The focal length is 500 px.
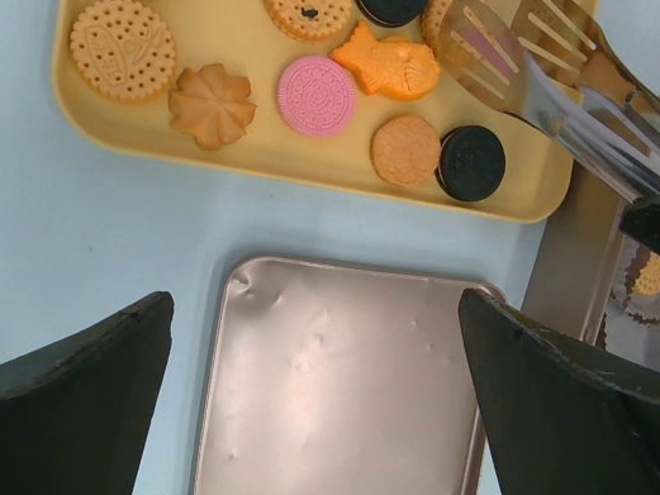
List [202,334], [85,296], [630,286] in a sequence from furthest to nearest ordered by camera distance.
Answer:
[630,286], [202,334], [85,296]

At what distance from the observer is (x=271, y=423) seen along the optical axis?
28.2 cm

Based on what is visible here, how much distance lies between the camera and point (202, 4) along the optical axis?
0.25m

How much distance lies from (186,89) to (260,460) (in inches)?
8.12

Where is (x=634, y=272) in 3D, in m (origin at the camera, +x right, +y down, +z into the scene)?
(0.204, 0.017, 0.334)

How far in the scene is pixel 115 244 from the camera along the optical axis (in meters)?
0.25

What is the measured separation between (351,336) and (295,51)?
16.4cm

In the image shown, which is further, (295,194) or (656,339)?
(656,339)

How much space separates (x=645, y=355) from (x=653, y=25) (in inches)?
9.40

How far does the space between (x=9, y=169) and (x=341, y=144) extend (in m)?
0.17

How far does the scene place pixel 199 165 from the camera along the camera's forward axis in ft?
0.80

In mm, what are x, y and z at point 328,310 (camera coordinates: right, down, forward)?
(-1, 37, 288)

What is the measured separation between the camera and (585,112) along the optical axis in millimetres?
224

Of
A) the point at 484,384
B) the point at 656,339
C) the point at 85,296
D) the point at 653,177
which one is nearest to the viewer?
the point at 484,384

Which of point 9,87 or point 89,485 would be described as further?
point 9,87

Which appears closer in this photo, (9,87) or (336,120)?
(9,87)

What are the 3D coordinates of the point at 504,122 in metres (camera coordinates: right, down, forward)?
(0.112, -0.081, 0.319)

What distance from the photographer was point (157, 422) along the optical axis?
0.26 m

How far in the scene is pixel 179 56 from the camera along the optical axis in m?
0.25

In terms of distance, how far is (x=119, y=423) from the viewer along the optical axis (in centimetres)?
10.9

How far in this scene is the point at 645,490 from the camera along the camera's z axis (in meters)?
0.07

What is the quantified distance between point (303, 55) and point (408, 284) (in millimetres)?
147
